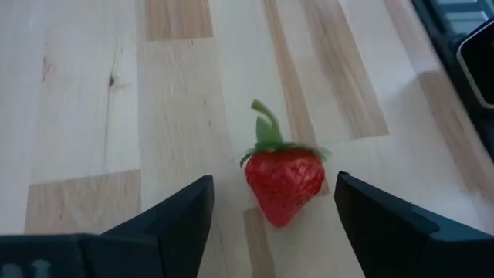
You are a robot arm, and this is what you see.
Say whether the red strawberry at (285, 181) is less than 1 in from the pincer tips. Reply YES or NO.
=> YES.
